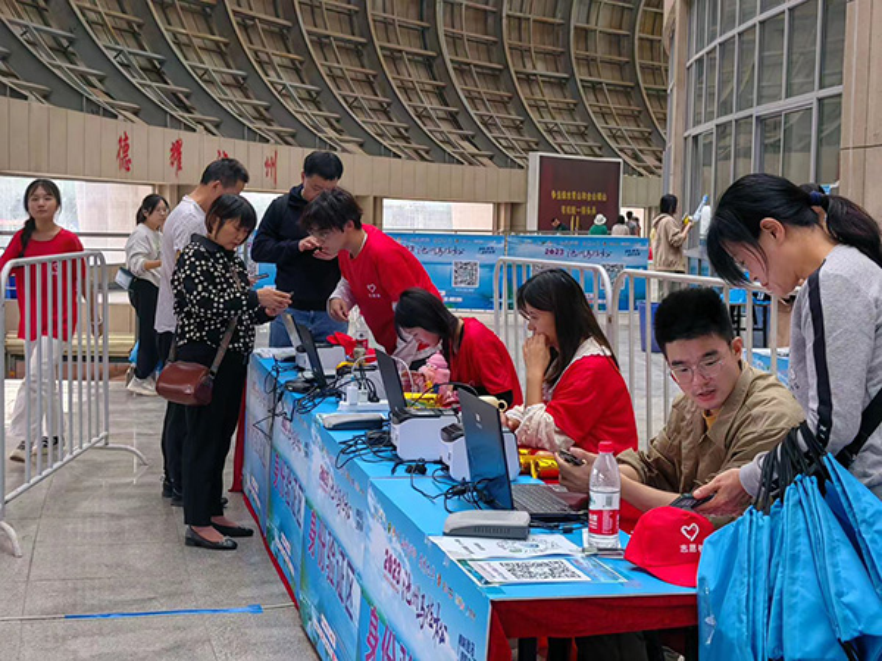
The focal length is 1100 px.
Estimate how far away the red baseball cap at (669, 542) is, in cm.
198.2
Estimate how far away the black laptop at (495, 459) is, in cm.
239.5
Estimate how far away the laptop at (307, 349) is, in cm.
422.3
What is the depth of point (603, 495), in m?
2.100
